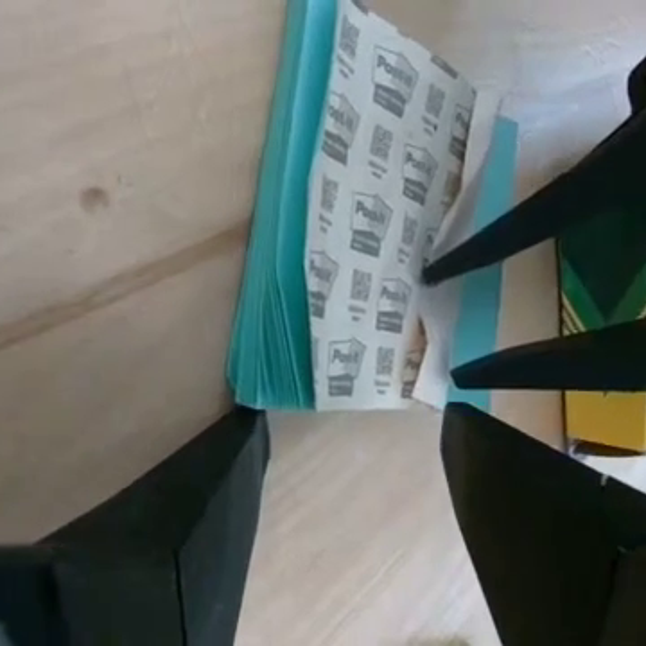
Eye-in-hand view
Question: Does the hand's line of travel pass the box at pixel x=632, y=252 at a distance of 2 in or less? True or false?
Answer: False

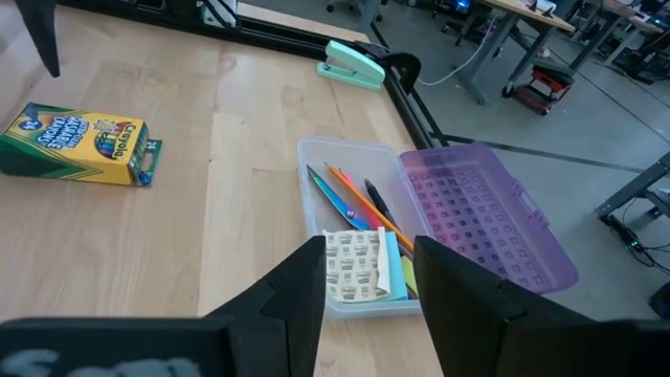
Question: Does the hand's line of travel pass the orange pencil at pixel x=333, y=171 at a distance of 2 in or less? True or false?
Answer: False

